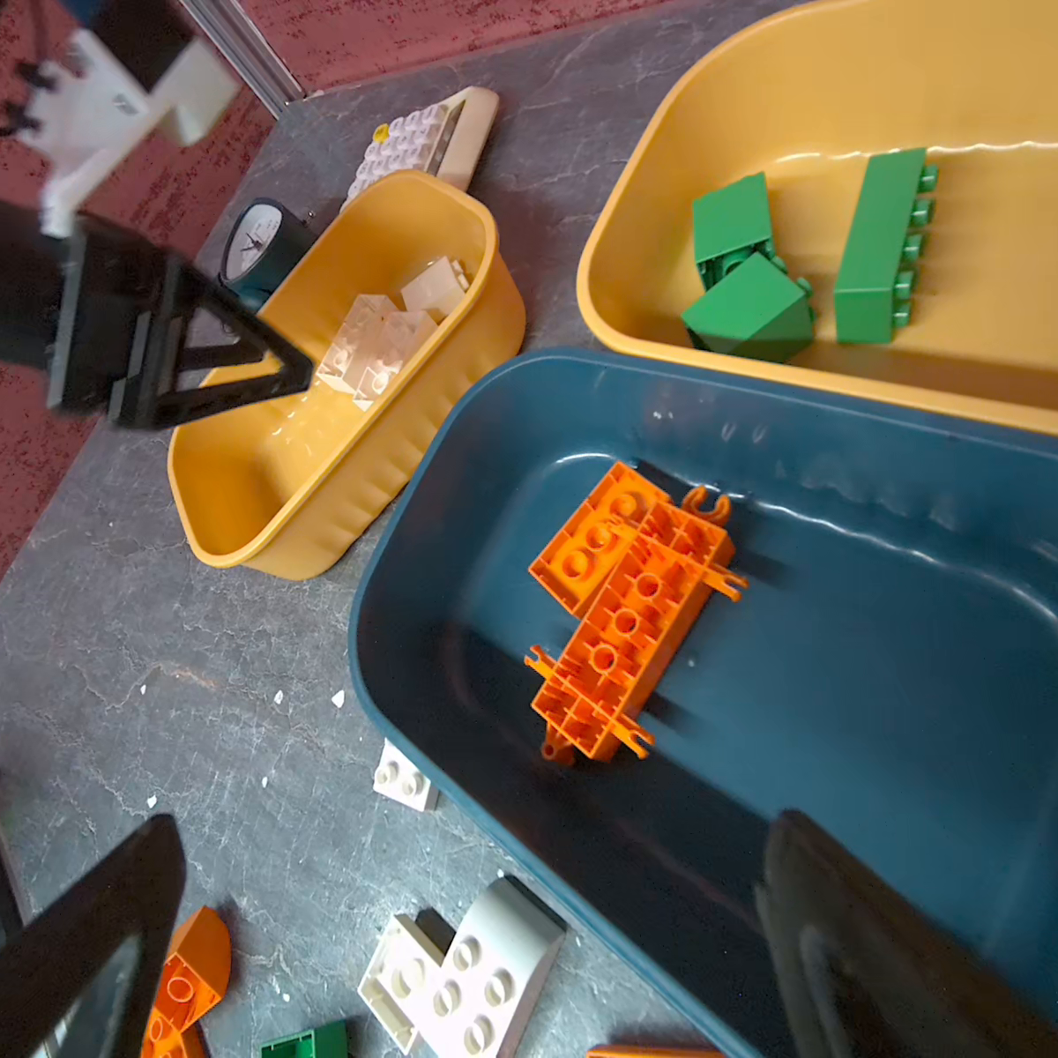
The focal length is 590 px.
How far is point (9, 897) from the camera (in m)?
0.421
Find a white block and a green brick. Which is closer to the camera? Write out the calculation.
White block: at (399, 787), depth ≈ 27.5 cm
Green brick: at (882, 251), depth ≈ 22.4 cm
Depths: 22.4 < 27.5
Answer: green brick
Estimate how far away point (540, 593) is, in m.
0.284
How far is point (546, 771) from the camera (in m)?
0.249
